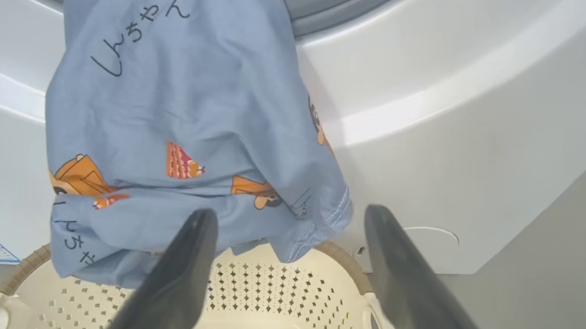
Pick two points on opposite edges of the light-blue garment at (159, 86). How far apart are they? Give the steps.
Real size ≈ 12.1 cm
Endpoints: (46, 103), (297, 67)
Size in the image = √((297 − 46)² + (103 − 67)²) = 254 px
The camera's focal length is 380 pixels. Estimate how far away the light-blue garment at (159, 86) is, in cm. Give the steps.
Distance from the camera = focal length × real size / size in the image = 380 × 12.1 / 254 = 18.1 cm
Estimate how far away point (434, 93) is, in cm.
22.4
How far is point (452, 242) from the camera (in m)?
0.355
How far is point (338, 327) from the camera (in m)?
0.333
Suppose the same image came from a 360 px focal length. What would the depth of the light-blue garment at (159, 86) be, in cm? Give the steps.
Distance from the camera = focal length × real size / size in the image = 360 × 12.1 / 254 = 17.1 cm
